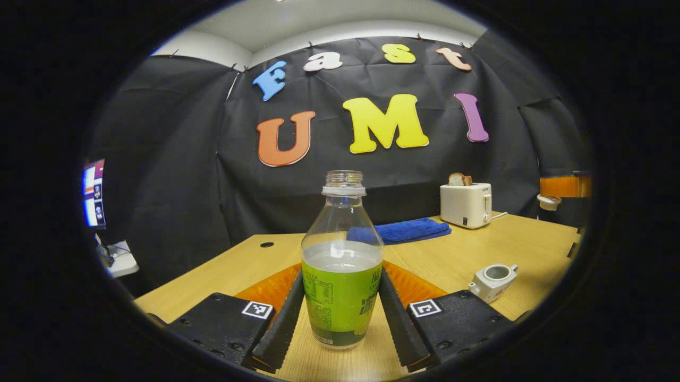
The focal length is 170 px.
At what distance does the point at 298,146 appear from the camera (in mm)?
666

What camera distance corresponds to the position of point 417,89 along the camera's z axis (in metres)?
0.59

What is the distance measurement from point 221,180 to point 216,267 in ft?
1.74

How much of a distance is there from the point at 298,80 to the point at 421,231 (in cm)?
93.0

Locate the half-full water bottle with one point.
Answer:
(342, 265)

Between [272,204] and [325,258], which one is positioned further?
[272,204]

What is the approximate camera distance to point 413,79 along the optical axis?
0.58 meters

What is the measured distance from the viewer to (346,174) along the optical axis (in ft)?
0.35

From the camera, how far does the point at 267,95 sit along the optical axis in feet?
2.29

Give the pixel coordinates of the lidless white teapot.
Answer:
(493, 281)

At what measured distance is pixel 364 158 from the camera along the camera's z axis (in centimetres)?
62.9

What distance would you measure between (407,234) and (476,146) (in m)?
0.58

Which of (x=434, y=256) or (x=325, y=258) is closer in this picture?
(x=325, y=258)

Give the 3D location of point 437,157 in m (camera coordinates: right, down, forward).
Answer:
(0.398, -0.171, 0.597)

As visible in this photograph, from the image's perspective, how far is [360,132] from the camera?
62.5cm

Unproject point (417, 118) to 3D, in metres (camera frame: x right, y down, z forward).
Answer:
(0.325, -0.364, 0.596)

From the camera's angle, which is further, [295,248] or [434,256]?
[295,248]

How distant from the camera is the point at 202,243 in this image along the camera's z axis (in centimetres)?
52.8

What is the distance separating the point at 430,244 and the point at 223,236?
0.82 meters
